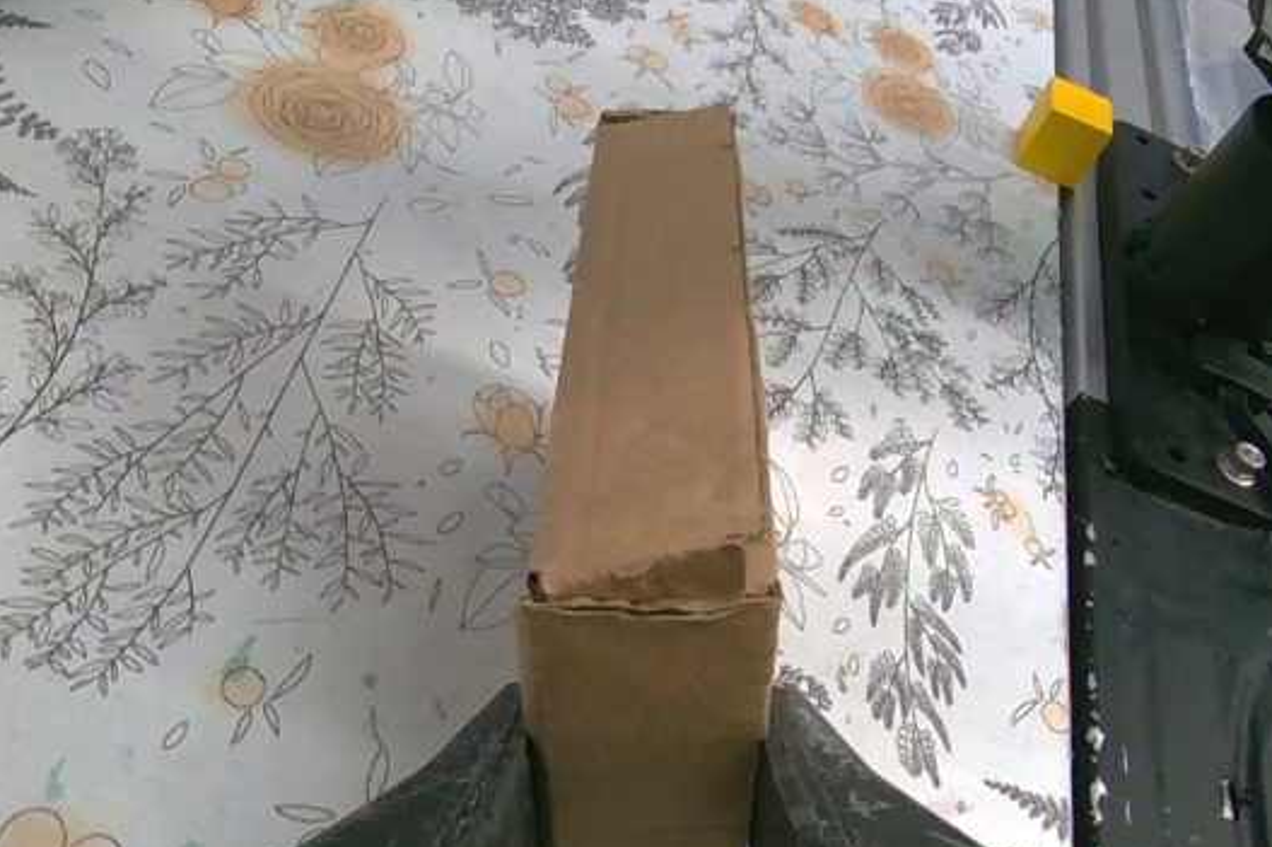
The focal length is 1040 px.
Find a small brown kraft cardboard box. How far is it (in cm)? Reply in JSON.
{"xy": [650, 611], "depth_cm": 10.5}
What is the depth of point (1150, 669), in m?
0.27
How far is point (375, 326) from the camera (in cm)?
25.3
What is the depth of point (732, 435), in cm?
11.8
